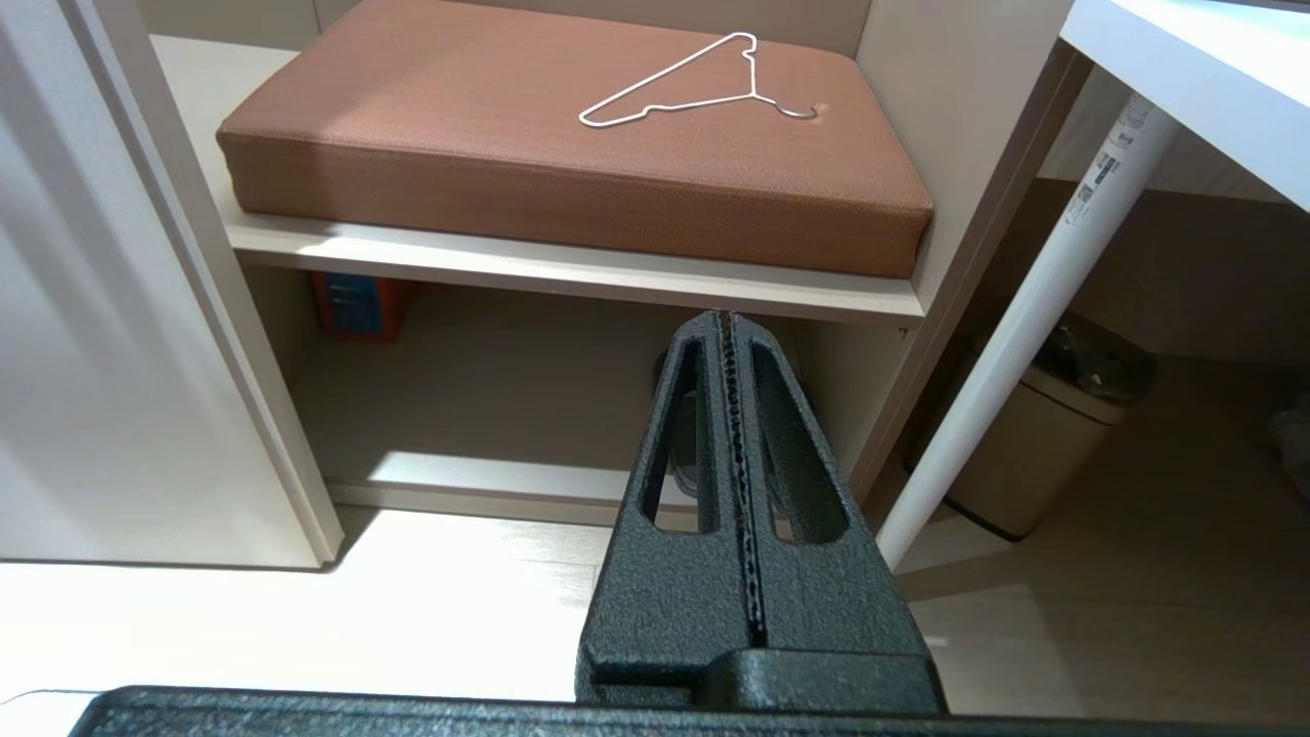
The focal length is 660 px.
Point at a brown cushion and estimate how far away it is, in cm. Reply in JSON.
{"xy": [411, 129], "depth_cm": 61.3}
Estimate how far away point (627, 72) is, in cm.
76.5
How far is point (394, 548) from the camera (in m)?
0.849
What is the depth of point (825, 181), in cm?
63.1
